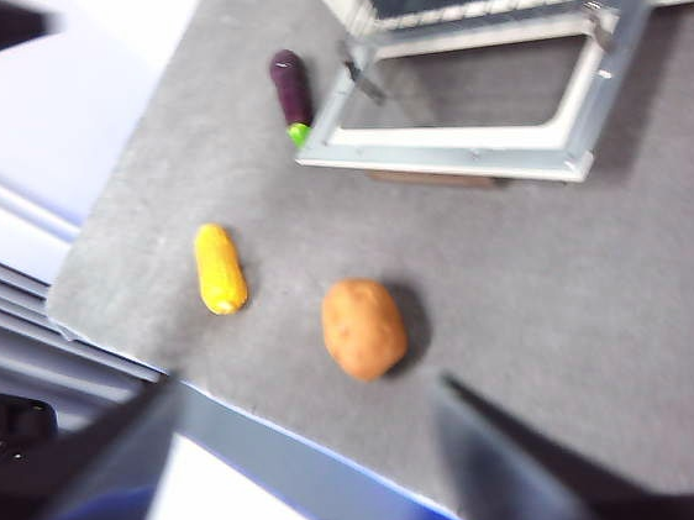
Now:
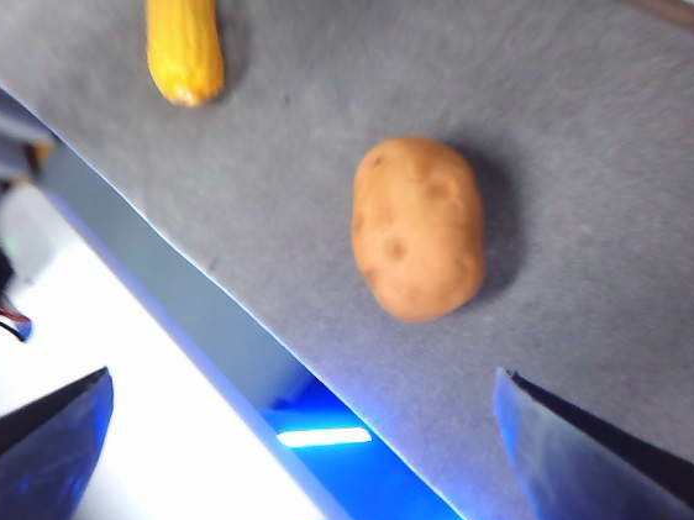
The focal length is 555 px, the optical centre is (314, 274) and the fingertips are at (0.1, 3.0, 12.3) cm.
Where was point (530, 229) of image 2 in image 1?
[429, 313]
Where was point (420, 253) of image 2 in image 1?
[358, 329]
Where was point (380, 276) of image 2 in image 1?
[341, 350]
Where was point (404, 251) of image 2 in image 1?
[349, 331]
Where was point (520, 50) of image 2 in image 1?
[401, 226]
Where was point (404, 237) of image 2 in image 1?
[348, 324]
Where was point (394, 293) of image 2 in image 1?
[350, 357]
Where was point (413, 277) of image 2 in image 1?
[357, 344]
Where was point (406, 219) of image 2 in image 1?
[347, 314]
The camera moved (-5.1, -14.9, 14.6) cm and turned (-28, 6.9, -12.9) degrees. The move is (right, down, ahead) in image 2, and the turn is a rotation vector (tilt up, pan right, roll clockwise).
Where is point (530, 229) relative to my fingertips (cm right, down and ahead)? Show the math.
In image 1: (429, 313)
Lens distortion: small
Corrected for the turn = (429, 313) rotated by (28, -6.9, 12.9) degrees = (386, 51)
Shift in y = 51 - 229 = -178 px
Pixels from centre = 51 - 274 = -223 px
Depth = (focal length * move down - pixels from centre * move ahead) / shift = (555 * (-14.9) - (-223) * 14.6) / (-178) = (-8269.5 - (-3255.8)) / (-178) = -5013.7 / (-178) = 28.2 cm
Right of the camera = (x - centre x) * depth / focal length = (530 - 314) * 28.2 / 555 = 11.0 cm
Down from the camera = (y - centre y) * depth / focal length = (229 - 274) * 28.2 / 555 = -2.3 cm
Offset = (right, down, depth) - fingertips = (11.0, -2.3, 28.2) - (0.1, 3.0, 12.3) = (10.9, -5.3, 15.9) cm
Between the fingers? no
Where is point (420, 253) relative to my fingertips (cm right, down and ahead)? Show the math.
In image 1: (358, 329)
Lens distortion: small
Corrected for the turn = (358, 329) rotated by (28, -6.9, 12.9) degrees = (309, 50)
Shift in y = 50 - 253 = -203 px
Pixels from centre = 50 - 274 = -224 px
Depth = (focal length * move down - pixels from centre * move ahead) / shift = (555 * (-14.9) - (-224) * 14.6) / (-203) = (-8269.5 - (-3270.4)) / (-203) = -4999.1 / (-203) = 24.6 cm
Right of the camera = (x - centre x) * depth / focal length = (420 - 314) * 24.6 / 555 = 4.7 cm
Down from the camera = (y - centre y) * depth / focal length = (253 - 274) * 24.6 / 555 = -0.9 cm
Offset = (right, down, depth) - fingertips = (4.7, -0.9, 24.6) - (0.1, 3.0, 12.3) = (4.6, -3.9, 12.3) cm
Between the fingers? no
